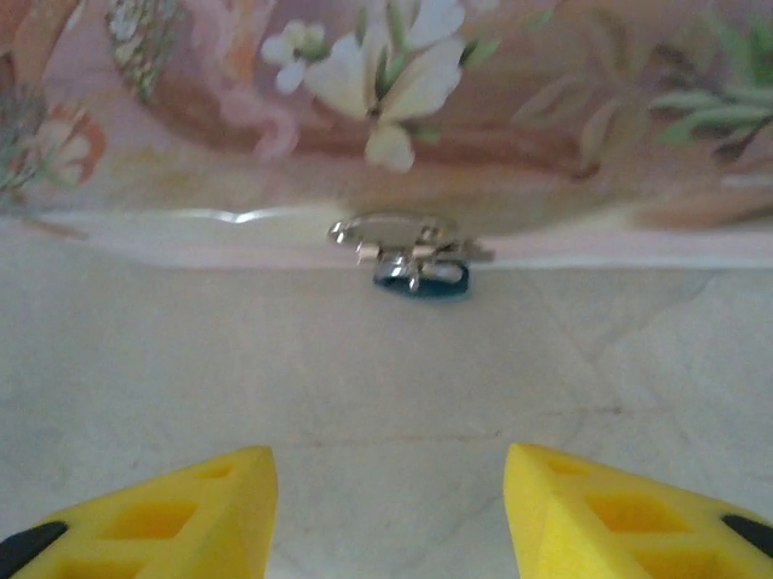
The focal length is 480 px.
which direction should the robot hand go, and how much, to face the metal hasp straight on
In metres, please.
right: 0.005m / up: 0.039m

The metal hasp — how far ahead of the fingertips along the approach axis in metres?
0.018m

